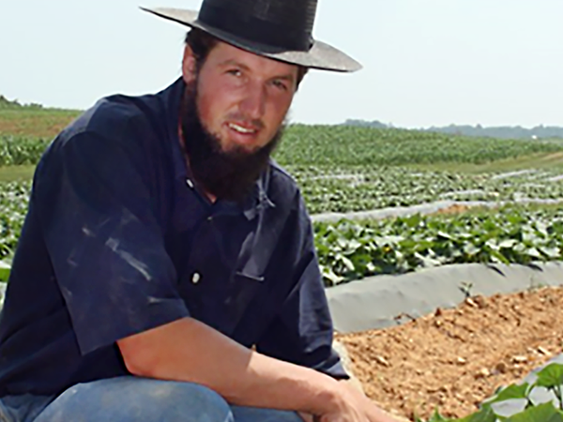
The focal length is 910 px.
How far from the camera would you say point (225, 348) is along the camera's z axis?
235 centimetres

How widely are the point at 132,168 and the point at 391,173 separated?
31.1 meters

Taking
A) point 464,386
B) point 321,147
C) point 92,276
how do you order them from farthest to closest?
point 321,147
point 464,386
point 92,276

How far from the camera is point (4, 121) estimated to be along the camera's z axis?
5424cm

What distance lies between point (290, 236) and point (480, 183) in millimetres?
27364

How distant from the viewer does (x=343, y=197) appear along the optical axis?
69.3 ft

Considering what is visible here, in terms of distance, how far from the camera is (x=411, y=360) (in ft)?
18.6

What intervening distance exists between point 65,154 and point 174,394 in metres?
0.68

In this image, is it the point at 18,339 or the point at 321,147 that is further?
the point at 321,147

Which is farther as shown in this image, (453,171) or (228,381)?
(453,171)

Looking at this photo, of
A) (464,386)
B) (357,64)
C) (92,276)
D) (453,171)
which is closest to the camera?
(92,276)

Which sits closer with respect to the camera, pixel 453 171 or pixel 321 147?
pixel 453 171

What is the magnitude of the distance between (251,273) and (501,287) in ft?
18.6

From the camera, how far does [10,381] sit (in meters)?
2.54

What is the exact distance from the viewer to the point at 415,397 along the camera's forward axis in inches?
194

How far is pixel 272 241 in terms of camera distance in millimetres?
2794

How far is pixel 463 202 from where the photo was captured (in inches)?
874

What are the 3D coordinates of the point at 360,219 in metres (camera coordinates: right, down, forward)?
(1.49, 0.17, 17.05)

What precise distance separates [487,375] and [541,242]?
4381 mm

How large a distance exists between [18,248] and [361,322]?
4052mm

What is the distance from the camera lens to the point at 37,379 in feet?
8.23

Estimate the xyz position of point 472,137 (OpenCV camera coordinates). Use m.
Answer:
(13.74, -5.30, 64.81)

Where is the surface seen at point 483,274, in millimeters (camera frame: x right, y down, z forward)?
(1792, 562, 7981)
